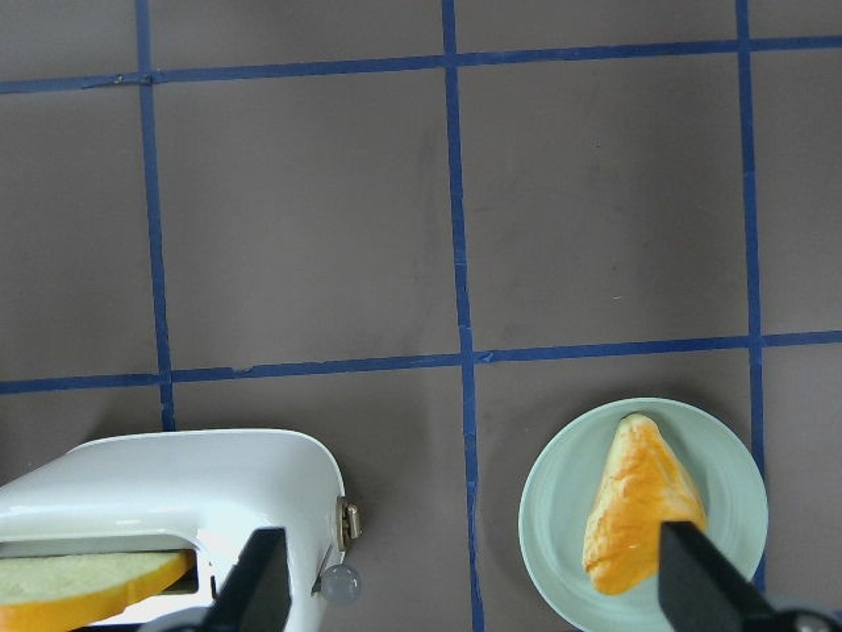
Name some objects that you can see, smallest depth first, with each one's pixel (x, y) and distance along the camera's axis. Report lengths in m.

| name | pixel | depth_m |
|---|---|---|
| yellow bread slice | [61, 593] | 0.274 |
| white toaster | [204, 493] | 0.352 |
| yellow bread slice | [643, 485] | 0.462 |
| light green plate | [561, 487] | 0.500 |

